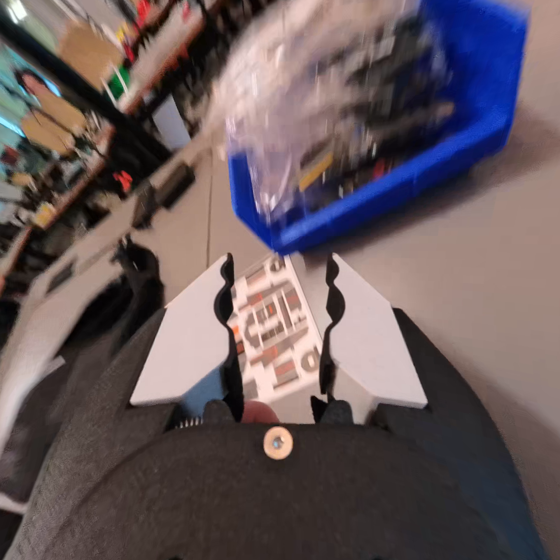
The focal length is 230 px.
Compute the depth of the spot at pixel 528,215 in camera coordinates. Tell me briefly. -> Somewhere near 18.0 cm.
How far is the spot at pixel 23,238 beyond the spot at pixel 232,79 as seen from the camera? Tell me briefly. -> That's about 262.4 cm.
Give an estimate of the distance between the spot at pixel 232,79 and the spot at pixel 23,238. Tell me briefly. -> About 406.6 cm.
